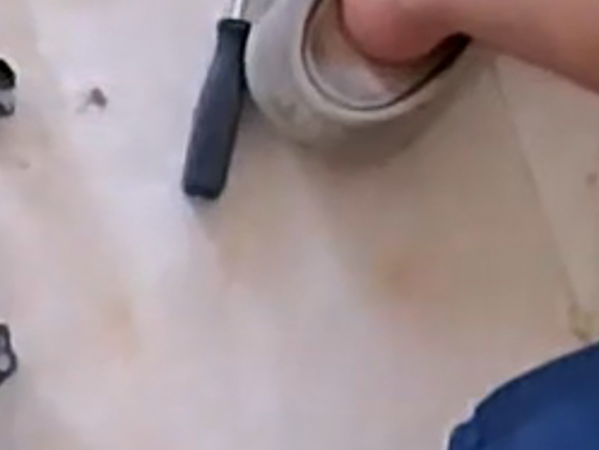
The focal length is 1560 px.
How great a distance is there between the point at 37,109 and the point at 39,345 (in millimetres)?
125

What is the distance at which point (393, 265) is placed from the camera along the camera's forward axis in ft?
2.825

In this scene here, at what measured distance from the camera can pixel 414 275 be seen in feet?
2.825

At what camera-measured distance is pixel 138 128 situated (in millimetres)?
829

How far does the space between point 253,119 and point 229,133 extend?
0.030m

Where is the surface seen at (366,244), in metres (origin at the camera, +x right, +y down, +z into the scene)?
(0.037, 0.010, 0.861)

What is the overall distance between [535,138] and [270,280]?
181mm

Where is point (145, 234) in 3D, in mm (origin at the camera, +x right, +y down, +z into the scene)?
(-82, 5, 827)

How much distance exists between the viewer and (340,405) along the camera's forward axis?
850 millimetres

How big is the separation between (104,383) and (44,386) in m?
0.032

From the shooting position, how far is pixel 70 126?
82.5 cm

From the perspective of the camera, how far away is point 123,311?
32.46 inches

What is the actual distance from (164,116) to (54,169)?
65 mm

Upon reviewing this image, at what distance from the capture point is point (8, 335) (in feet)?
2.586

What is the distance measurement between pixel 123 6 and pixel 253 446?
246 mm

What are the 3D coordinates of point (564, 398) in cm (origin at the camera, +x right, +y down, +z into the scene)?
(6.7, 4.4, 40.8)

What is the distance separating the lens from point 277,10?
0.826 m

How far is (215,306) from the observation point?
0.834 metres
